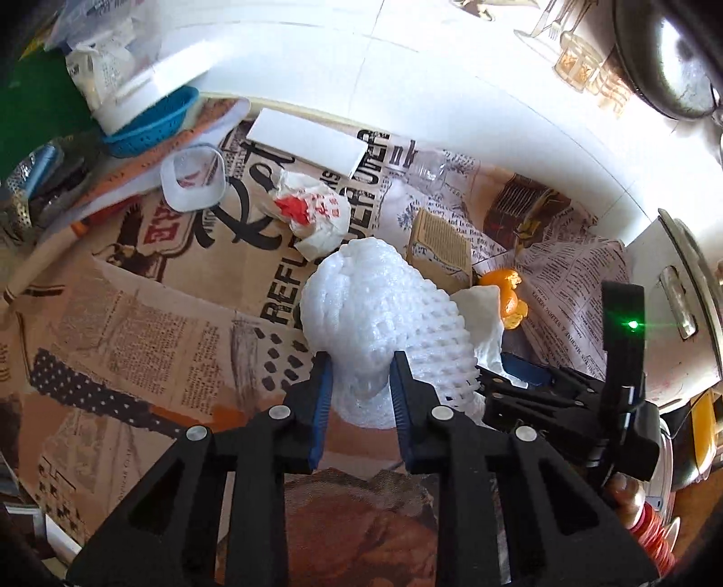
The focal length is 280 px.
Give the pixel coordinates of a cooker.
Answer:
[678, 294]

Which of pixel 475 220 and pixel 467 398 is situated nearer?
pixel 467 398

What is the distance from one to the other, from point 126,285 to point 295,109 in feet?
1.01

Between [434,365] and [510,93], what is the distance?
0.34m

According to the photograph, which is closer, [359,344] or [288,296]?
[359,344]

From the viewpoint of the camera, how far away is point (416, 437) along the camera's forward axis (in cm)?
7.0

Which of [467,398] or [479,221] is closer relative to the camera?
[467,398]

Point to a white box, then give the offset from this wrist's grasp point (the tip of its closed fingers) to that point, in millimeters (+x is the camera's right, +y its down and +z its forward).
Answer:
(307, 140), offset (-66, -220, 171)

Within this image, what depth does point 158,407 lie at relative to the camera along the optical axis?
0.480 ft

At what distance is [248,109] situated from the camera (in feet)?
0.90

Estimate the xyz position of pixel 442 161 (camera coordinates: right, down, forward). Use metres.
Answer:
(0.110, -0.176, 0.337)

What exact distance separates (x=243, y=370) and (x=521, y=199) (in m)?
0.41

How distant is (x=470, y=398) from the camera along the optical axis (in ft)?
0.45

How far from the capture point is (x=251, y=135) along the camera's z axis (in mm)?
303

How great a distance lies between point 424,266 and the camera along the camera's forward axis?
0.681ft

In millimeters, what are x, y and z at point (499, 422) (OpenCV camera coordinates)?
(81, 78, 136)

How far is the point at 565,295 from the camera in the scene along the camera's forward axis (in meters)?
0.24

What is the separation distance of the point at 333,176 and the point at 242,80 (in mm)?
221

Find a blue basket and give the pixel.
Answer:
(149, 122)

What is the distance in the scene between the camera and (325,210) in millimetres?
221

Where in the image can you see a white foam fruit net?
[384,307]

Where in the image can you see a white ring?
(194, 181)
